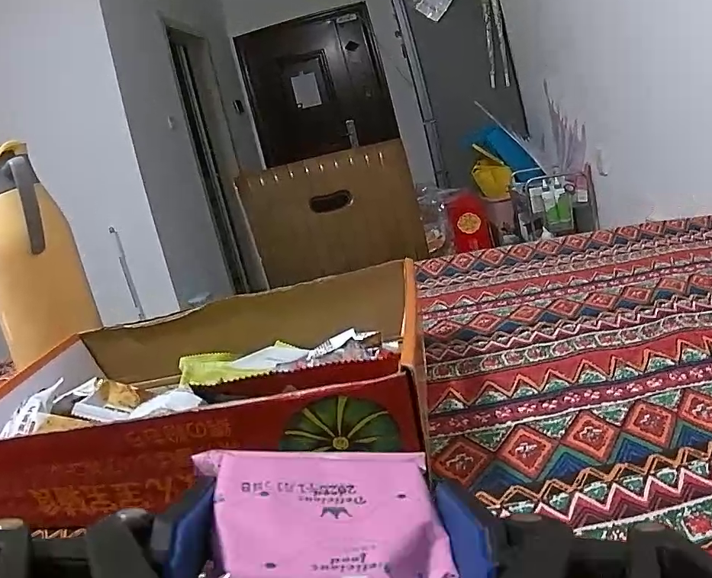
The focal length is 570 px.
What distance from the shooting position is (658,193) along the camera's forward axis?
1337 millimetres

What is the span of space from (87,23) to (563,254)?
9.368ft

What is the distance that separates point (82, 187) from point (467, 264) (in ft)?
8.83

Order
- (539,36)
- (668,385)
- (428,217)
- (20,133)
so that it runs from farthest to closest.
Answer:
1. (20,133)
2. (539,36)
3. (428,217)
4. (668,385)

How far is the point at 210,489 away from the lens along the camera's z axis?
124mm

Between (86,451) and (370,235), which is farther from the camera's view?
(370,235)

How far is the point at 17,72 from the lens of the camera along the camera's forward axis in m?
2.60

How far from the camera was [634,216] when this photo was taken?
1559 mm

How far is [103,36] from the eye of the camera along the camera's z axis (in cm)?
254.4

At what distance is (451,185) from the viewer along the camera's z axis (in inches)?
119.50

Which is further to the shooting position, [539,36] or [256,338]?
[539,36]

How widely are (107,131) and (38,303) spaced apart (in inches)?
93.87

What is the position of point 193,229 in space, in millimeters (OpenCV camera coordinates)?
(-960, -364, 3282)

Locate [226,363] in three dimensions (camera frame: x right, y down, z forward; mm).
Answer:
(-111, 63, 474)

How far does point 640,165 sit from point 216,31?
3891 millimetres

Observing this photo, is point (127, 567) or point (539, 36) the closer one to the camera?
point (127, 567)

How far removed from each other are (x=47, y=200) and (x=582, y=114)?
1.78 metres

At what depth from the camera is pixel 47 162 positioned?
108.11 inches

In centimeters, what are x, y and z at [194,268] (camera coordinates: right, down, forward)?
(-92.5, -12.7, 319.6)

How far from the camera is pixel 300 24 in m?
4.52

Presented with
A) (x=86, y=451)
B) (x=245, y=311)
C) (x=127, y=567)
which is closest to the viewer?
(x=127, y=567)

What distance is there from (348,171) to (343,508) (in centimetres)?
119.1

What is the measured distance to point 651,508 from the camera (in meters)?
0.21
